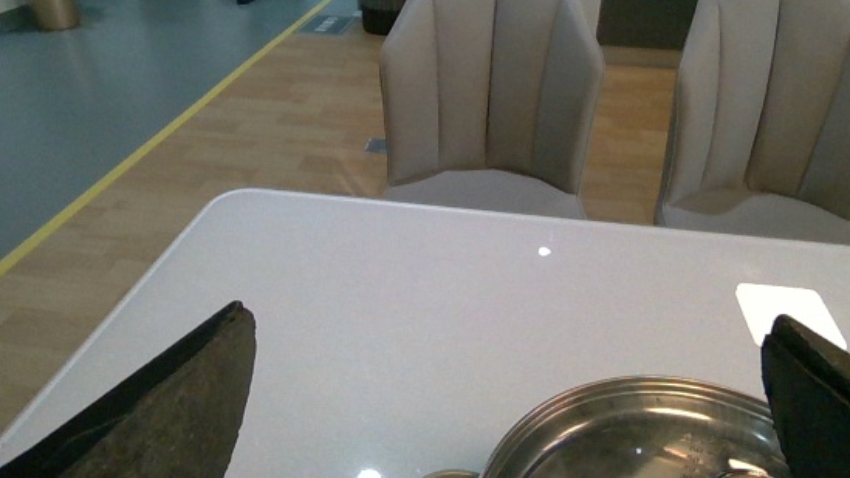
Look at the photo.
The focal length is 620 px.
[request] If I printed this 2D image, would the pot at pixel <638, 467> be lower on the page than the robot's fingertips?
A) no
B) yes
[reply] B) yes
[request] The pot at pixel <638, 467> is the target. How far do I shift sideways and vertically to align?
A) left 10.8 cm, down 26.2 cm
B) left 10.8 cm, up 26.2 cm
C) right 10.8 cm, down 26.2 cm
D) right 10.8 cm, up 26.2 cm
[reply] C) right 10.8 cm, down 26.2 cm
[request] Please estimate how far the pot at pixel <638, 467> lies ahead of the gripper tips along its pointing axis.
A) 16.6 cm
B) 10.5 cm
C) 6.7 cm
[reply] A) 16.6 cm
